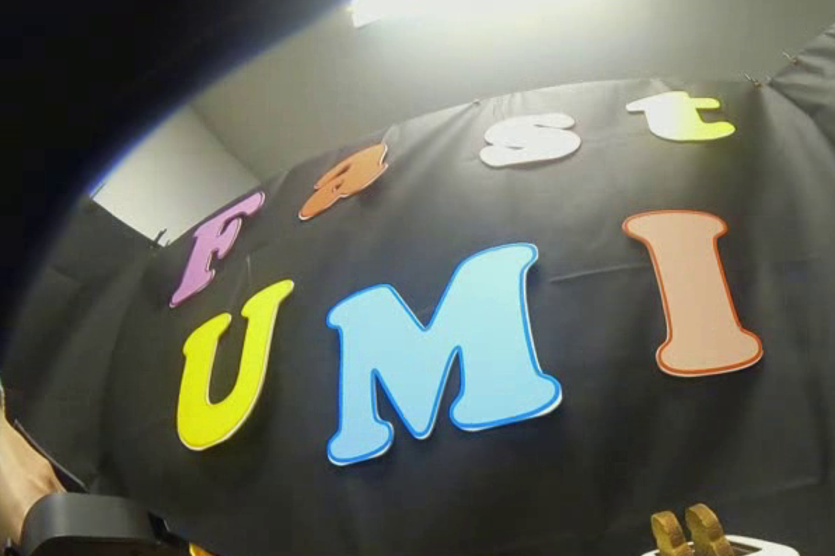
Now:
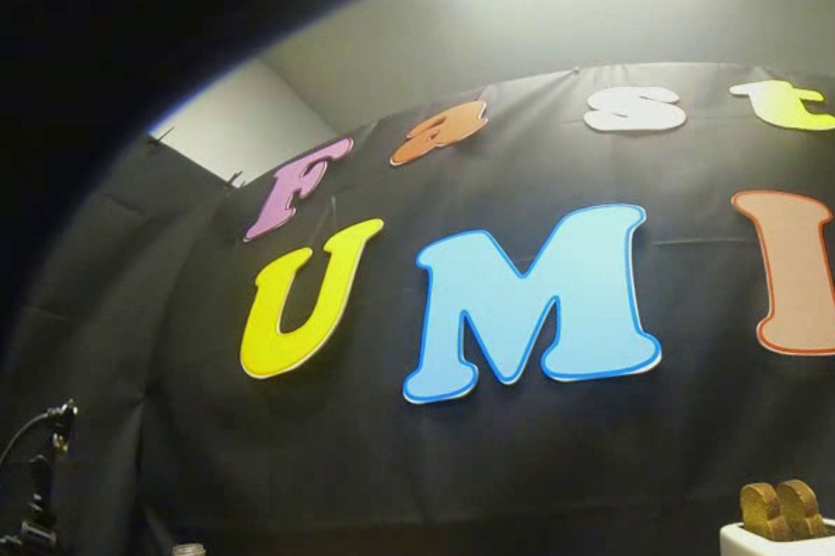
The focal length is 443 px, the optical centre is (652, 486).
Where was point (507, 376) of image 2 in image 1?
[420, 431]
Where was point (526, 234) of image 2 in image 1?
[426, 284]
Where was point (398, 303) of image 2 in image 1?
[314, 365]
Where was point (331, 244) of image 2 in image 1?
[248, 308]
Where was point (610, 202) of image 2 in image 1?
[504, 242]
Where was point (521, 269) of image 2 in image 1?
[424, 322]
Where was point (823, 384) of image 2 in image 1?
[731, 400]
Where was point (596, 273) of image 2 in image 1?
[494, 318]
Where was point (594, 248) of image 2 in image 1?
[491, 293]
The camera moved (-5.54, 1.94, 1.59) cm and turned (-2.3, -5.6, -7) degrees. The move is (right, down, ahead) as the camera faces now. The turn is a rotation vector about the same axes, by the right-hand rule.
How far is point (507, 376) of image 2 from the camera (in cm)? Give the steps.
Same point in image 1: (420, 431)
Lens distortion: too large to triangulate
Estimated depth ≈ 54.4 cm
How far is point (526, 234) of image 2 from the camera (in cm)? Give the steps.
Same point in image 1: (426, 284)
Lens distortion: too large to triangulate
Estimated depth ≈ 54.9 cm
